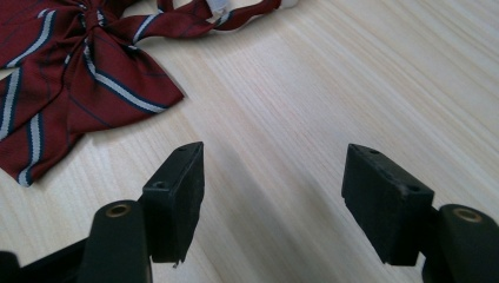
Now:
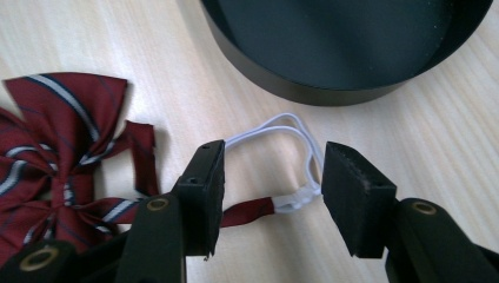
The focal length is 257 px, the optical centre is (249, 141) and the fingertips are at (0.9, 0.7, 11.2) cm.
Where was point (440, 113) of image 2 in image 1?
out of view
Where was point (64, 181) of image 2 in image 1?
[95, 8]
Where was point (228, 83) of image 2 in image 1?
out of view
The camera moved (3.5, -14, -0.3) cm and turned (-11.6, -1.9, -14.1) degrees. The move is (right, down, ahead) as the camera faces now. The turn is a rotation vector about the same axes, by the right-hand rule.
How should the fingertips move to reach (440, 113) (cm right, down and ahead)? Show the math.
Same point in image 1: out of view, so can't triangulate
Estimated depth ≈ 14.8 cm
Right of the camera ≈ 11.2 cm
Down from the camera ≈ -1.6 cm
Offset = (right, down, depth) - fingertips = (11.2, -1.6, 14.8) - (0.9, 0.7, 11.2) = (10.3, -2.3, 3.6) cm
Between the fingers? no
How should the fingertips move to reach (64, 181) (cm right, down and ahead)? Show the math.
Same point in image 1: (95, 8)
Lens distortion: small
Corrected for the turn = (95, 8) rotated by (11.6, 1.9, 14.1) degrees = (132, -103)
Disparity in y = -103 - 181 = -284 px
Pixels from centre = -103 - 141 = -244 px
Depth = (focal length · move down - pixels from centre · move ahead) / disparity = (257 · (-14) - (-244) · (-0.3)) / (-284) = (-3598 - 73.2) / (-284) = -3671.2 / (-284) = 12.9 cm
Right of the camera = (x - centre x) · depth / focal length = (64 - 249) · 12.9 / 257 = -9.3 cm
Down from the camera = (y - centre y) · depth / focal length = (181 - 141) · 12.9 / 257 = 2.0 cm
Offset = (right, down, depth) - fingertips = (-9.3, 2.0, 12.9) - (0.9, 0.7, 11.2) = (-10.2, 1.3, 1.7) cm
Between the fingers? no
